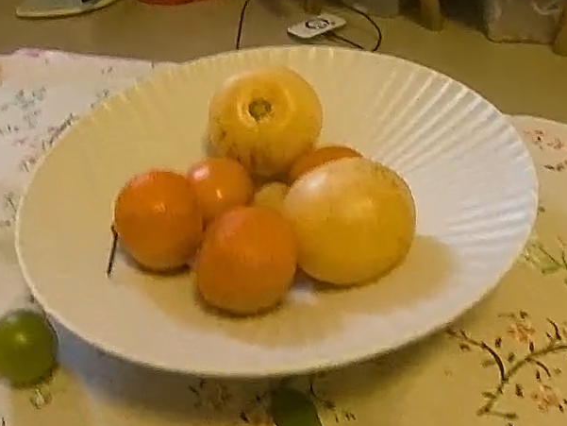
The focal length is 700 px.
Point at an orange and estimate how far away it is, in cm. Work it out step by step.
Position in the image: (244, 260)
Edges: (245, 206), (245, 316)
Size in the image = 316 - 206 = 110 px
True size: about 3.8 cm
Distance = focal length * true size / size in the image = 700 * 3.8 / 110 = 24.2 cm
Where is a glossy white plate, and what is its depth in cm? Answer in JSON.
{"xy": [459, 127], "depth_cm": 30.3}
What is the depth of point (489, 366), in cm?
24.8
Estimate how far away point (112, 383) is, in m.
0.257
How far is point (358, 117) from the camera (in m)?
0.326
